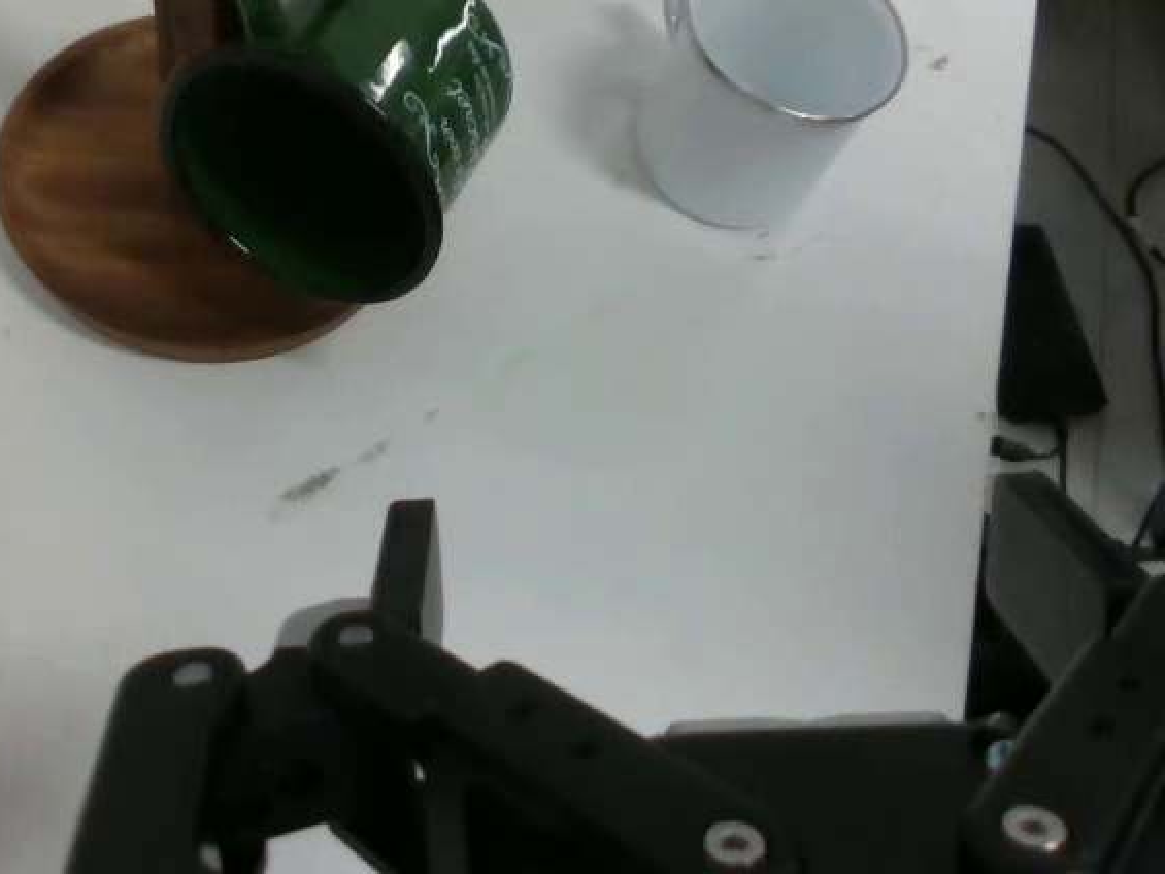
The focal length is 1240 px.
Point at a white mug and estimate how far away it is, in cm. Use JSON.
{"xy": [786, 40], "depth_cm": 49.0}
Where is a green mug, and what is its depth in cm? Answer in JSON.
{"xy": [324, 141], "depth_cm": 39.0}
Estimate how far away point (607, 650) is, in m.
0.417
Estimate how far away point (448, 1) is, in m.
0.349
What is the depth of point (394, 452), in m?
0.429
